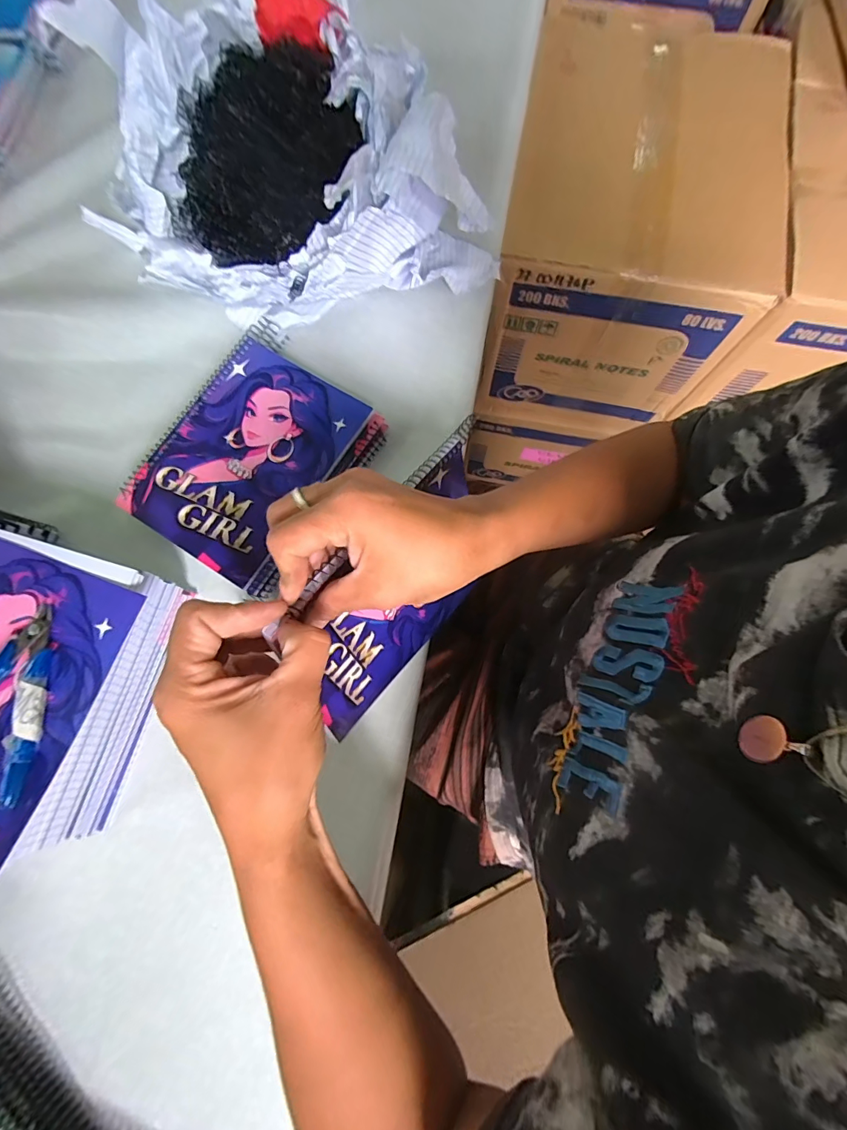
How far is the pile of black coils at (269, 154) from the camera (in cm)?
41.8
